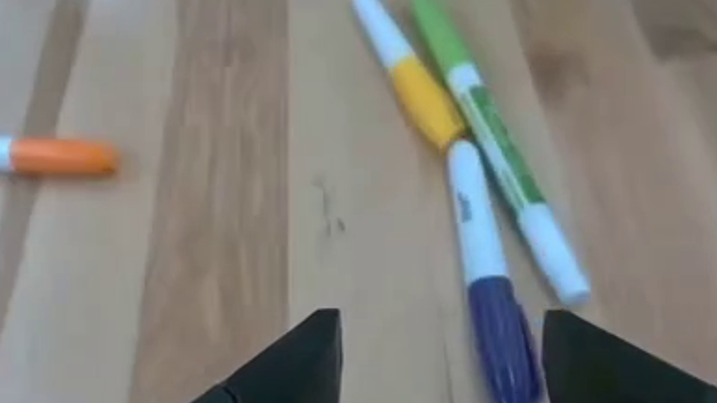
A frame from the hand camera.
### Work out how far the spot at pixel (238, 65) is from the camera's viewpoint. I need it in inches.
That's 9.3 inches.

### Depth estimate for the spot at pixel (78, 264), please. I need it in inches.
It's roughly 7.7 inches from the lens.

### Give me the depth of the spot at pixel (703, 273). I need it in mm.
Roughly 161 millimetres from the viewpoint.

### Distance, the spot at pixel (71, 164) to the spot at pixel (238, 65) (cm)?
Somewhere around 7.0 centimetres.

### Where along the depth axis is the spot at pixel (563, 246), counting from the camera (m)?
I'd say 0.165 metres.

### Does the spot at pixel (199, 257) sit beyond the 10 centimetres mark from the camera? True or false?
True.

